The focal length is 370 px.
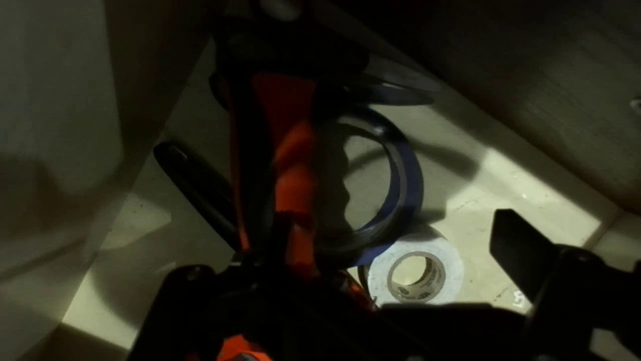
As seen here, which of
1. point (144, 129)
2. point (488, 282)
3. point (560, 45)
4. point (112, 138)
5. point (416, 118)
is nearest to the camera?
point (560, 45)

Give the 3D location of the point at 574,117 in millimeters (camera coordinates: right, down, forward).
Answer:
(101, -26, 148)

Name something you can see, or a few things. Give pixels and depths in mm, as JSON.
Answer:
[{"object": "blue masking tape", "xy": [412, 185], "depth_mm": 202}, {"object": "white tape roll", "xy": [451, 265], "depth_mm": 222}, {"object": "black handle", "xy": [196, 191], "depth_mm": 200}]

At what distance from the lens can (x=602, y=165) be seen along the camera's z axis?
7.12 inches

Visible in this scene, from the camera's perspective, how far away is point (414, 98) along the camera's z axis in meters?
0.211

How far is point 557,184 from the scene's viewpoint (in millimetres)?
232

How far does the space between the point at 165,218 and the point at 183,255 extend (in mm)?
26

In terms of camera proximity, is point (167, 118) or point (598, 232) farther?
point (598, 232)

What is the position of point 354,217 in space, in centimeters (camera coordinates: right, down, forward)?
(2.0, 2.2, 22.9)

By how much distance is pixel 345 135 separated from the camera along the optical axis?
215mm

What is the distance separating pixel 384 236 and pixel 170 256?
132mm

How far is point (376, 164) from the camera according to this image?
221mm

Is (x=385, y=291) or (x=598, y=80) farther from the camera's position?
(x=385, y=291)

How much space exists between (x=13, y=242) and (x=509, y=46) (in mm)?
179

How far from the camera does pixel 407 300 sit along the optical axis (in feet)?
0.749

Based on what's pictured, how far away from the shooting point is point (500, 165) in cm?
22.7

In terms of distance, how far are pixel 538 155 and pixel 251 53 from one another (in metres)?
0.180

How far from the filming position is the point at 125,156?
0.177 metres
